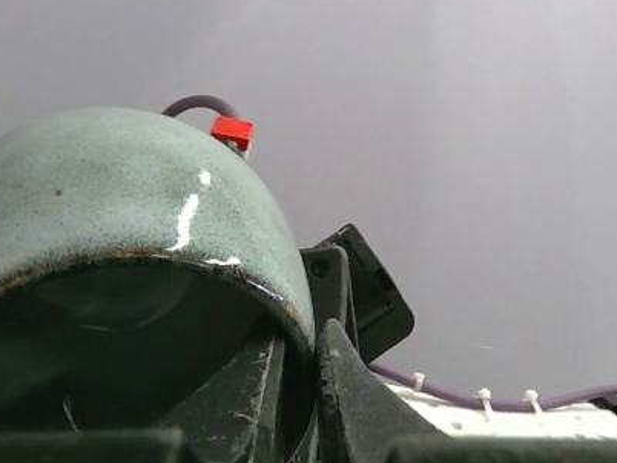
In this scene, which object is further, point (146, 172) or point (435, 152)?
point (435, 152)

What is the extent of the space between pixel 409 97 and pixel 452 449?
0.693 m

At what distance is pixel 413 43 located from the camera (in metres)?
0.697

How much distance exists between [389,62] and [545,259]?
29.3cm

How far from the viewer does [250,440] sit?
0.241 ft

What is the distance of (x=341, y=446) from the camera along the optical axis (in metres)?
0.072

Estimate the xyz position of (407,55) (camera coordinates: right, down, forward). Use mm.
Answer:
(114, -201, 697)

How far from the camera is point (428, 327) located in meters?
0.707

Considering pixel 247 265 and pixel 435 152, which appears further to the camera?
pixel 435 152

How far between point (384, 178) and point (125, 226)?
0.612 m

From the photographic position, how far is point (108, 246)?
101 mm

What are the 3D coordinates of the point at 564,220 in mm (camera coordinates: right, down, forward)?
(296, -13, 696)

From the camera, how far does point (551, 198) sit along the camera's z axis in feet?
2.279

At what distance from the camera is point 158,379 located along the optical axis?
0.542 feet

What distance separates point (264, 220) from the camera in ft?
0.415

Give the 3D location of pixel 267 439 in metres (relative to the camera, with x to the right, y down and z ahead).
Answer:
(-0.005, 0.026, 0.075)

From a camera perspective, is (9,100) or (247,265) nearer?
(247,265)

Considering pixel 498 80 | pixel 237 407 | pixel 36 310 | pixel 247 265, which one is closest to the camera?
pixel 237 407

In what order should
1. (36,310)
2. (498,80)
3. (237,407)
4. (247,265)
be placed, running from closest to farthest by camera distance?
(237,407), (247,265), (36,310), (498,80)

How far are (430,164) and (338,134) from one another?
0.112m

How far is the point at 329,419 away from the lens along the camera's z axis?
0.087m

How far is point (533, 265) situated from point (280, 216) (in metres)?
0.625

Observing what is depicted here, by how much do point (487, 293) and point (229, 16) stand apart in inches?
17.59
